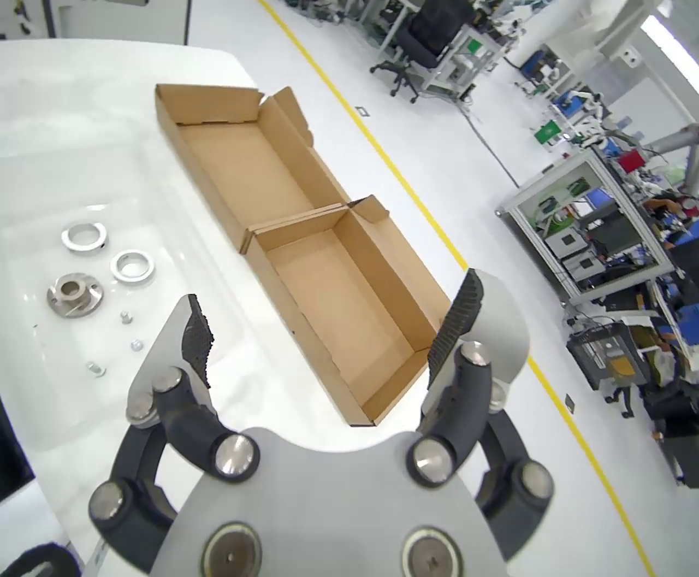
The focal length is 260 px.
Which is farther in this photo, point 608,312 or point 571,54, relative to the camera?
point 571,54

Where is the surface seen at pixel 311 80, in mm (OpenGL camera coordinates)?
(-202, 1712, -2173)

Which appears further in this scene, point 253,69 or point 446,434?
point 253,69

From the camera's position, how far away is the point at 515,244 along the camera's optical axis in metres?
2.584

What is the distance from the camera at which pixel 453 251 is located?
79.84 inches

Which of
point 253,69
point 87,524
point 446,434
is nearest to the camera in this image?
point 446,434

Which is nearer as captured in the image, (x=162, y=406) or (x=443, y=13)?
(x=162, y=406)

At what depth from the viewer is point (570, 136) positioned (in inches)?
189.98

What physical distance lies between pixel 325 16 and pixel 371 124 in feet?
6.626

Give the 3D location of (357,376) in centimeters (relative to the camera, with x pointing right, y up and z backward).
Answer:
(3.7, -16.1, -43.8)

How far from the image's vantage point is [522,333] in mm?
85

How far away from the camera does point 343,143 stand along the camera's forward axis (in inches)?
77.84

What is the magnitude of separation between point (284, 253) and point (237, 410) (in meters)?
0.261

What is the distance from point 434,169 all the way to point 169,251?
260.6cm

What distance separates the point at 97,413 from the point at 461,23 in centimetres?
382.1

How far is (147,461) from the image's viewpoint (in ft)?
0.234

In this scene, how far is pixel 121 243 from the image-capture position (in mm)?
361

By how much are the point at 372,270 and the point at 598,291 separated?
10.215 ft

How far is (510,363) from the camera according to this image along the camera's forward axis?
84 mm

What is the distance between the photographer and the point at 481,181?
282.3 centimetres

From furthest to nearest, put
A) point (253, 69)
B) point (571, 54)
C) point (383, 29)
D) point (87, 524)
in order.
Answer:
point (571, 54) > point (383, 29) > point (253, 69) > point (87, 524)

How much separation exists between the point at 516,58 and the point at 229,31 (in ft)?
19.880

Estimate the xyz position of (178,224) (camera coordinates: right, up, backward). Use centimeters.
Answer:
(-24.6, 8.7, -40.9)
